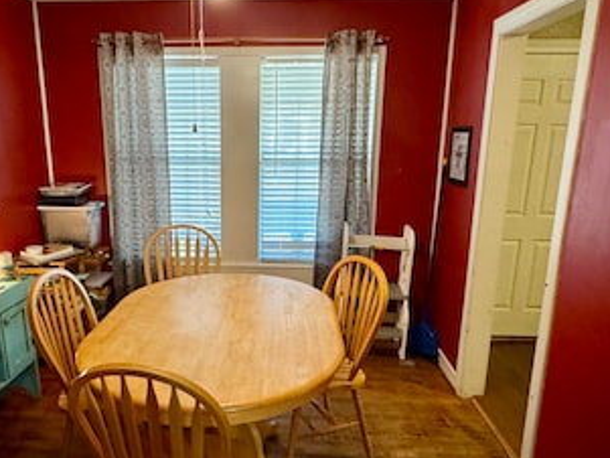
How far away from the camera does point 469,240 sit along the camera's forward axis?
3.02 metres

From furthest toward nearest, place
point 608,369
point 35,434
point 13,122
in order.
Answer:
1. point 13,122
2. point 35,434
3. point 608,369

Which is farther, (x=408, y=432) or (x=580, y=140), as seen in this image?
(x=408, y=432)

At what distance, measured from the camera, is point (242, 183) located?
3667 mm

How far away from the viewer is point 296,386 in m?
1.47

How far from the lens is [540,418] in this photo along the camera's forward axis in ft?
6.92

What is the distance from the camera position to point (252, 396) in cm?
139

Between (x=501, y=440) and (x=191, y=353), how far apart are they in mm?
1793

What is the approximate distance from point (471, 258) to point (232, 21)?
2235 mm

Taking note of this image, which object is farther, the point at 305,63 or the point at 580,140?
the point at 305,63

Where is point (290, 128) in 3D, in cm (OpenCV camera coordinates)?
(-14, -71, 360)

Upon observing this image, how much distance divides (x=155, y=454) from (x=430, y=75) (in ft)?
10.2

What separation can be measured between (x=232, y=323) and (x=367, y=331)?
0.62 meters

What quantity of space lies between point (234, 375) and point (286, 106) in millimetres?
2462

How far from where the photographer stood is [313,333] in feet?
6.14

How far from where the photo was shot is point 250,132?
11.8ft

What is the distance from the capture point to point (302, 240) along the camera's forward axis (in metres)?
3.78

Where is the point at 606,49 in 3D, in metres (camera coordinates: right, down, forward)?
(0.99, -0.59, 1.82)

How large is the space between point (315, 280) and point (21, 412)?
211cm

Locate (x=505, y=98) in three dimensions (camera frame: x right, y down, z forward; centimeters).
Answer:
(104, -68, 280)

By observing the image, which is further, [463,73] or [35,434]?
[463,73]

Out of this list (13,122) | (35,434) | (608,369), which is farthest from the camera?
(13,122)

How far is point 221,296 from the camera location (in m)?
2.27
